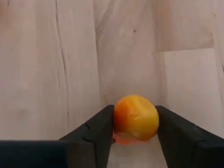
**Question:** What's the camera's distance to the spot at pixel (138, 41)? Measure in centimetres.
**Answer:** 11.4 cm

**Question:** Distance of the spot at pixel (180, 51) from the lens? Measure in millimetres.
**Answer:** 111 mm

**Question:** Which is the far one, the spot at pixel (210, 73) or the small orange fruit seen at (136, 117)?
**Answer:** the spot at pixel (210, 73)

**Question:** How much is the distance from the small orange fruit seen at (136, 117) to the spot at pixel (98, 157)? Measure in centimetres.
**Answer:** 3.3 cm

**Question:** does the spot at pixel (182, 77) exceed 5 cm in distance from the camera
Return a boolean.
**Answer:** true

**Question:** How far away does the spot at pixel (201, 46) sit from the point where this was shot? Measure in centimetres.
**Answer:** 11.0 cm

